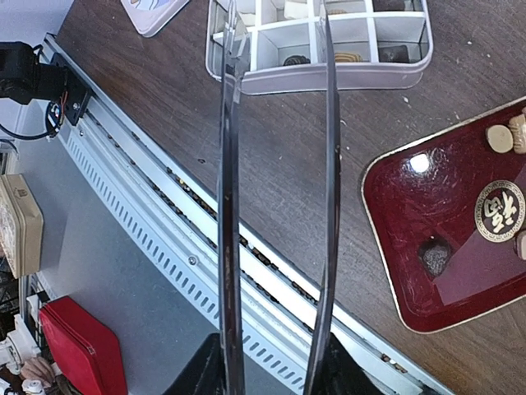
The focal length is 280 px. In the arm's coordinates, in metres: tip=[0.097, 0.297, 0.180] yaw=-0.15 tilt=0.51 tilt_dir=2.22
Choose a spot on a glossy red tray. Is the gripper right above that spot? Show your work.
Glossy red tray: pixel (422, 188)
Where the gripper would land: (340, 243)
Error right in the picture ≈ 0.074 m
Error up in the picture ≈ 0.050 m
Picture right, in the arm's axes = (cos(yaw), sin(yaw)) = (cos(-0.15), sin(-0.15)) = (0.989, -0.149)
Picture up, in the arm's axes = (-sin(yaw), cos(yaw)) = (0.149, 0.989)
Move = error right · picture right + error up · picture up = 0.074 · (0.989, -0.149) + 0.050 · (0.149, 0.989) = (0.081, 0.038) m
Goal = tip + move = (0.097, 0.297) + (0.081, 0.038) = (0.178, 0.335) m
Distance to move = √(0.081² + 0.038²) = 0.089 m
Lined up (within 0.02 m)? 0.089 ≥ 0.02, so no
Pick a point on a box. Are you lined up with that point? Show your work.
Box: pixel (391, 41)
Where the gripper would land: (340, 243)
Error right in the picture ≈ 0.055 m
Error up in the picture ≈ 0.182 m
Picture right, in the arm's axes = (cos(yaw), sin(yaw)) = (cos(-0.15), sin(-0.15)) = (0.989, -0.149)
Picture up, in the arm's axes = (-sin(yaw), cos(yaw)) = (0.149, 0.989)
Move = error right · picture right + error up · picture up = 0.055 · (0.989, -0.149) + 0.182 · (0.149, 0.989) = (0.082, 0.172) m
Goal = tip + move = (0.097, 0.297) + (0.082, 0.172) = (0.179, 0.469) m
Distance to move = √(0.082² + 0.172²) = 0.191 m
Lined up (within 0.02 m)? 0.191 ≥ 0.02, so no
